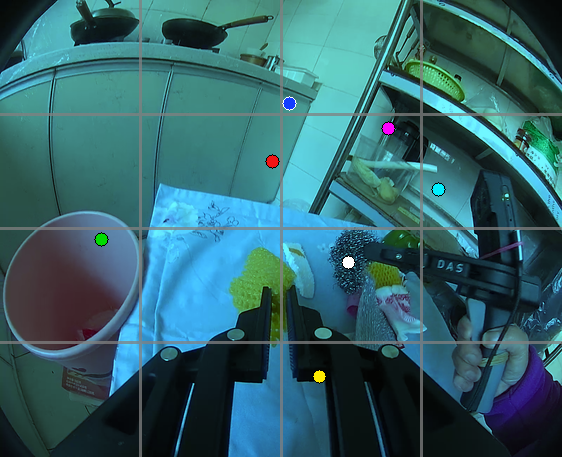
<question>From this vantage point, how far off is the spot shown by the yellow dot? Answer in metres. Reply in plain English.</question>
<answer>0.067 meters.</answer>
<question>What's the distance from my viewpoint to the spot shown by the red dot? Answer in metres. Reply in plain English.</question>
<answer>It's 1.124 meters away.</answer>
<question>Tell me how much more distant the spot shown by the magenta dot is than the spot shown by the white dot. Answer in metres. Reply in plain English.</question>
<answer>About 0.490 meters further away.</answer>
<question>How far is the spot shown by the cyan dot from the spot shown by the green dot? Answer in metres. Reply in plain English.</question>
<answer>I'd say 1.098 meters.</answer>
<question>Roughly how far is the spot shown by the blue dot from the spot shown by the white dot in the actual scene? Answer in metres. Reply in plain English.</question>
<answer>Approximately 0.976 meters.</answer>
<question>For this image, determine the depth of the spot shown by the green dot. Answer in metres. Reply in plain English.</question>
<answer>0.253 meters, roughly.</answer>
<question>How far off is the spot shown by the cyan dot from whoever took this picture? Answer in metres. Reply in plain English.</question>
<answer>Somewhere near 0.732 meters.</answer>
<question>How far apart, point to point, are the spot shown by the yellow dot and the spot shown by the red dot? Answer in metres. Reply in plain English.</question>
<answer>~1.158 meters</answer>
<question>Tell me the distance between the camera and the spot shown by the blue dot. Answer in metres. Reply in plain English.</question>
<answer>The camera is 0.915 meters from the spot shown by the blue dot.</answer>
